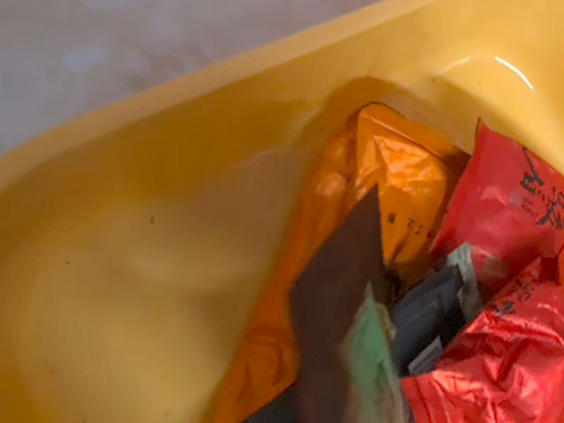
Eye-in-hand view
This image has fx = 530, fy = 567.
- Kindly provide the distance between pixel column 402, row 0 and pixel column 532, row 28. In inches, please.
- About 3.5in
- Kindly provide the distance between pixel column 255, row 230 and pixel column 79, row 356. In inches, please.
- About 2.4in
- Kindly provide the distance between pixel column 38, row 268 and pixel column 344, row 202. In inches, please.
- About 3.5in
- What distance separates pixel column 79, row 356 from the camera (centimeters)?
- About 19.1cm
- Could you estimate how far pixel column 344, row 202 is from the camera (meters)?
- About 0.192m
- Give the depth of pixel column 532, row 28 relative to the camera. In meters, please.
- About 0.209m
